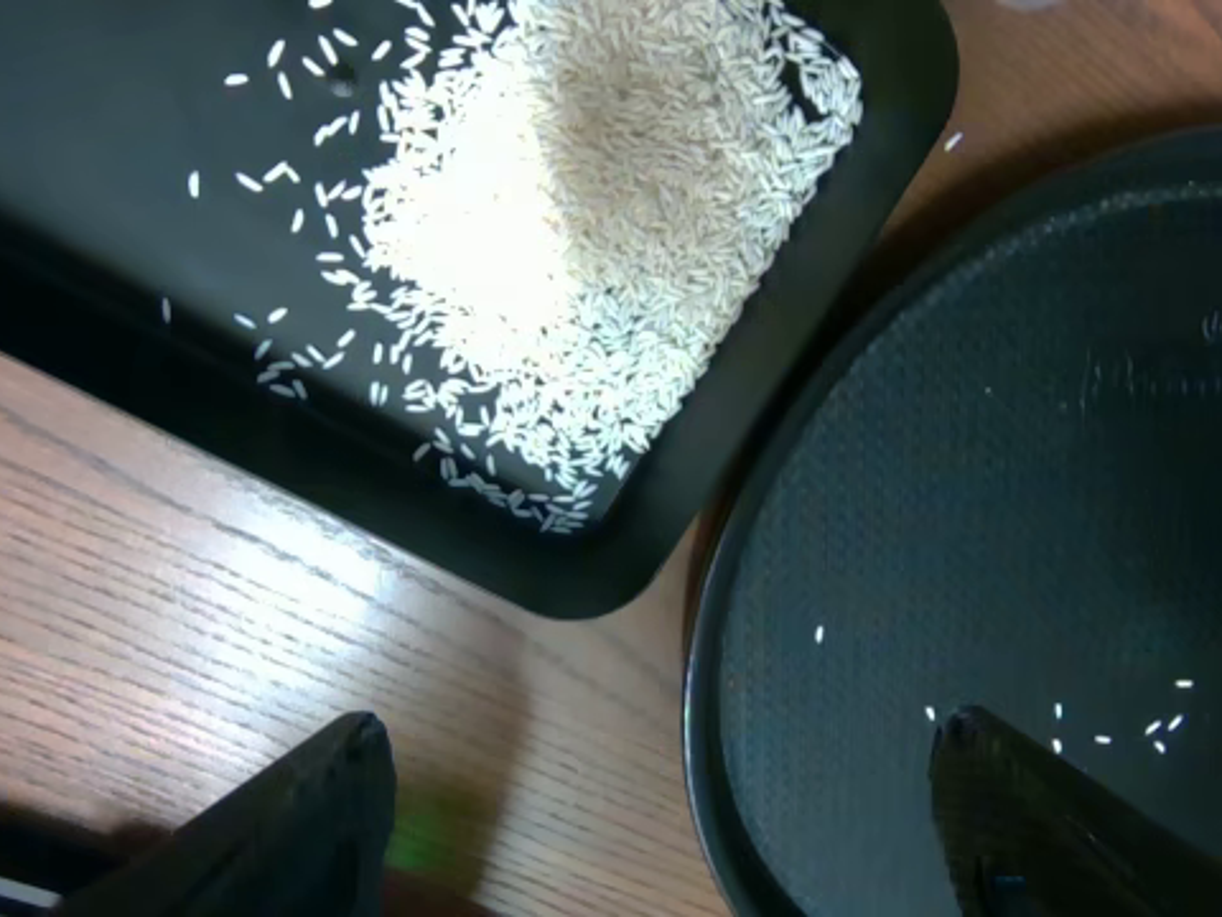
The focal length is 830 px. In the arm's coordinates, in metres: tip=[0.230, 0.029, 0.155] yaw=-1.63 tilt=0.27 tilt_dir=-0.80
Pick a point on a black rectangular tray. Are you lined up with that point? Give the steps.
Black rectangular tray: pixel (39, 110)
Going straight down, the gripper lands at: (561, 436)
Offset right in the picture ≈ -0.129 m
Offset up in the picture ≈ 0.088 m
Picture right, in the arm's axes = (cos(yaw), sin(yaw)) = (cos(-1.63), sin(-1.63)) = (-0.059, -0.998)
Picture up, in the arm's axes = (-sin(yaw), cos(yaw)) = (0.998, -0.059)
Move = offset right * picture right + offset up * picture up = -0.129 * (-0.059, -0.998) + 0.088 * (0.998, -0.059) = (0.095, 0.124) m
New position = tip + move = (0.230, 0.029) + (0.095, 0.124) = (0.325, 0.153) m
Distance to move = sqrt(0.095^2 + 0.124^2) = 0.156 m
Lined up (within 0.02 m)? 0.156 >= 0.02, so no
